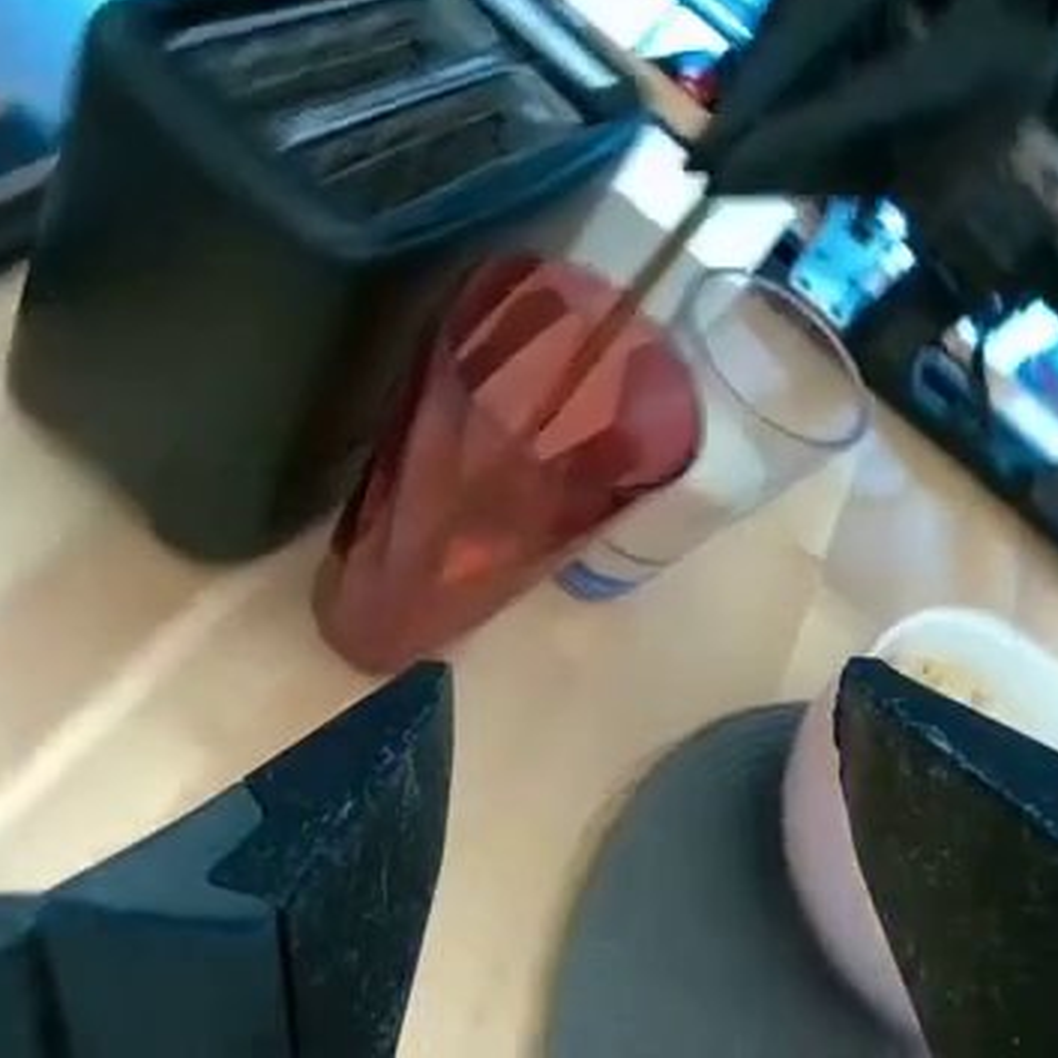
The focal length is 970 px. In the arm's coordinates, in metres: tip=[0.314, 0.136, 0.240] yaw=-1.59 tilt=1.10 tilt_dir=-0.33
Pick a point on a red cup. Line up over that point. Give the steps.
Red cup: pixel (511, 460)
Going straight down, the gripper lands at: (145, 1052)
Gap right in the picture ≈ 0.036 m
Gap up in the picture ≈ 0.134 m
Picture right, in the arm's axes = (cos(yaw), sin(yaw)) = (cos(-1.59), sin(-1.59)) = (-0.019, -1.000)
Picture up, in the arm's axes = (-sin(yaw), cos(yaw)) = (1.000, -0.019)
Move = gap right × picture right + gap up × picture up = 0.036 × (-0.019, -1.000) + 0.134 × (1.000, -0.019) = (0.133, -0.039) m
New position = tip + move = (0.314, 0.136) + (0.133, -0.039) = (0.447, 0.097) m
Distance to move = √(0.133² + (-0.039)²) = 0.139 m
Lined up before moving (within 0.02 m)? 0.139 ≥ 0.02, so no
